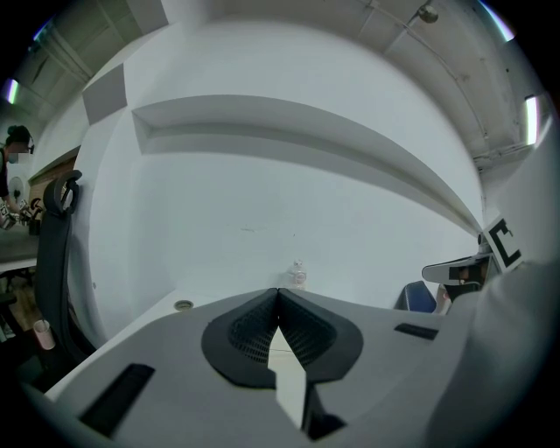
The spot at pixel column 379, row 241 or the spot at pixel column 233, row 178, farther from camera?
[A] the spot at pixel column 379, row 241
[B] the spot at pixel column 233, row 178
A
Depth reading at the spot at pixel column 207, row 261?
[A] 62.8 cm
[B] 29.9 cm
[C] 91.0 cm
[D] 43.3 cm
D
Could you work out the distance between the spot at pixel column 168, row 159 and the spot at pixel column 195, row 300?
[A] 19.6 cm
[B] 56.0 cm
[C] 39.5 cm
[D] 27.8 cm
B
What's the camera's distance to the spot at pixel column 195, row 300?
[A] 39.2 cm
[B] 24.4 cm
A
